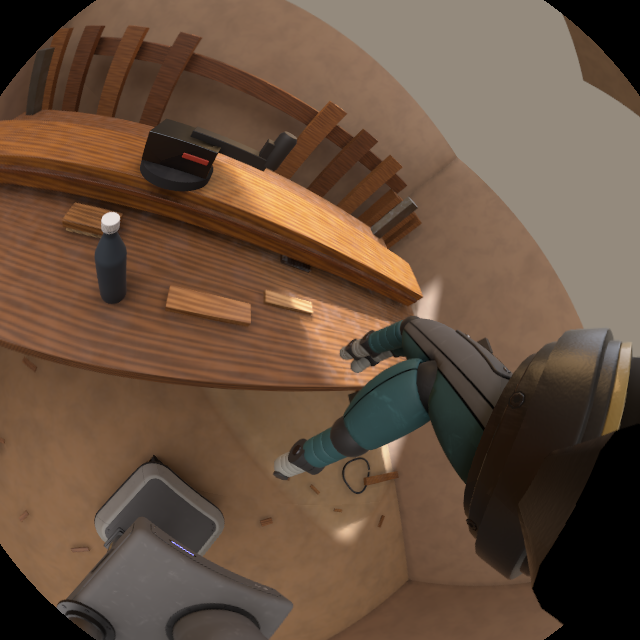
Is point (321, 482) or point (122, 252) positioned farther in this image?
point (321, 482)

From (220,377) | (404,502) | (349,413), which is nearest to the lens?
(349,413)

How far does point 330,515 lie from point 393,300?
135.6 cm

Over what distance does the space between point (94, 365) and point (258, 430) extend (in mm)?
1068

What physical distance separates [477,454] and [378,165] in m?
1.865

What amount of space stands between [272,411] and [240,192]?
115.9 cm

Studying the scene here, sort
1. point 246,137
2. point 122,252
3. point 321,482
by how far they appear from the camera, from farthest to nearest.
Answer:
point 246,137 > point 321,482 > point 122,252

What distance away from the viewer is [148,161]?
32.1 centimetres

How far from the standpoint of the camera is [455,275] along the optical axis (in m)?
1.567

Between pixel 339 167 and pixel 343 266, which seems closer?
pixel 343 266

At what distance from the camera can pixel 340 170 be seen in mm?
1419

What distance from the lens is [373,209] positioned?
1.817 meters

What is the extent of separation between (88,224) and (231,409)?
108.8cm

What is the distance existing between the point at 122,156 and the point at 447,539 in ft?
8.538

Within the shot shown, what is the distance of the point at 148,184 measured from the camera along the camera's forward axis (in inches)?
13.66

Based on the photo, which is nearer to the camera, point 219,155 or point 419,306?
point 219,155

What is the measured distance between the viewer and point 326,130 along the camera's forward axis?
1.133 m

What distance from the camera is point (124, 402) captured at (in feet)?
2.572

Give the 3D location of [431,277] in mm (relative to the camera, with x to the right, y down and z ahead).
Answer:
(900, -343, 1735)

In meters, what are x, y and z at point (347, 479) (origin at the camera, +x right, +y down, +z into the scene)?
(0.188, 1.090, 1.348)

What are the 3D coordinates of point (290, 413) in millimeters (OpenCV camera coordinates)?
(-180, 571, 1353)

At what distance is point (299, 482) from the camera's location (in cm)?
115.0

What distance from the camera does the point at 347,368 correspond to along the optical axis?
0.625 metres
